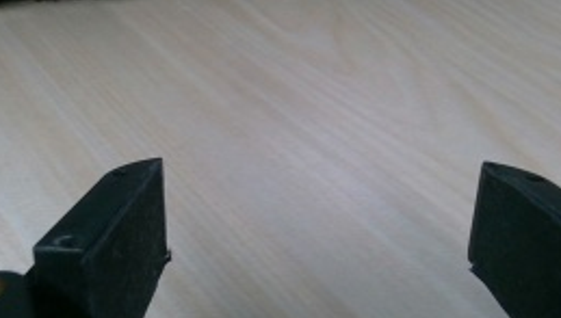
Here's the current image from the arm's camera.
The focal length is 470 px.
In camera coordinates, the point at column 63, row 226 has a depth of 6.7 cm.
Between the point at column 367, row 146 and the point at column 152, row 20, the one closer to the camera is the point at column 367, row 146.
The depth of the point at column 269, row 98 is 17.4 cm.
The camera's distance to the point at column 429, row 267 is greater than its distance to the point at column 133, row 236 by 6.4 cm.
Along the camera's viewing axis, the point at column 375, row 72 is 18.3 cm out.
The straight-line distance between the point at column 269, row 98 and the point at column 63, row 226 is 11.5 cm.
